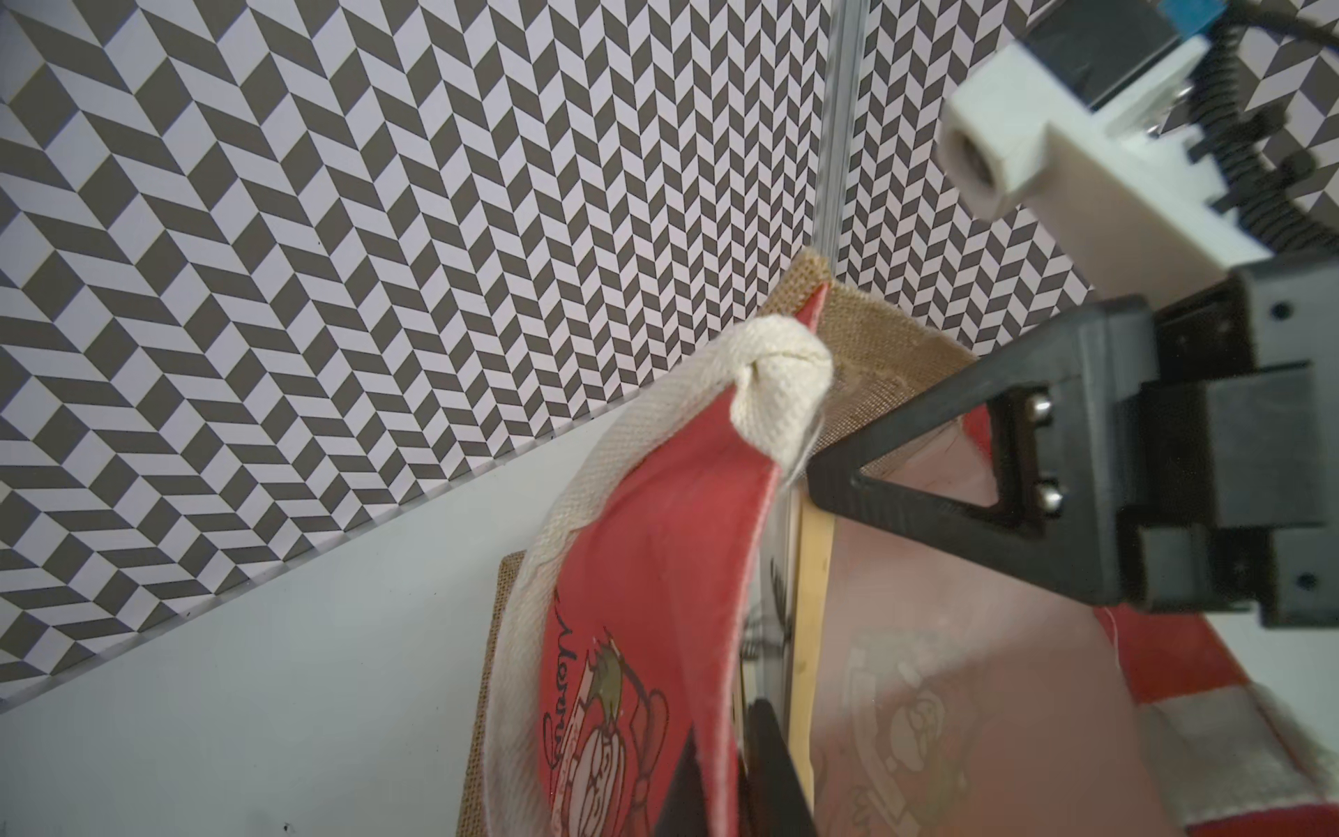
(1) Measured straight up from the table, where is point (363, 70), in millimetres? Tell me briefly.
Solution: Point (363, 70) is 329mm above the table.
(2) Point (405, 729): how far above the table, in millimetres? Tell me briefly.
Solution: Measured up from the table, point (405, 729) is at 0mm.
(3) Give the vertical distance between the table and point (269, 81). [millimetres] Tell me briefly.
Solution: Relative to the table, the height of point (269, 81) is 327mm.
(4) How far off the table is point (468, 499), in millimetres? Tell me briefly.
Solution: Measured up from the table, point (468, 499) is at 0mm.
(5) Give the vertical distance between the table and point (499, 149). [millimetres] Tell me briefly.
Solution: Measured up from the table, point (499, 149) is at 272mm.
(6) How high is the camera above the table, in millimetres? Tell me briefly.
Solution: The lens's height over the table is 342mm.
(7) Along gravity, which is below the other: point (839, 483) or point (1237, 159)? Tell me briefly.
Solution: Of point (839, 483) and point (1237, 159), point (839, 483) is lower.
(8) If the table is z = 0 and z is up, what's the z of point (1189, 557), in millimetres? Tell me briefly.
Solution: Measured up from the table, point (1189, 557) is at 257mm.
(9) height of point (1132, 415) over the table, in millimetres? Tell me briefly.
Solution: Relative to the table, the height of point (1132, 415) is 274mm.
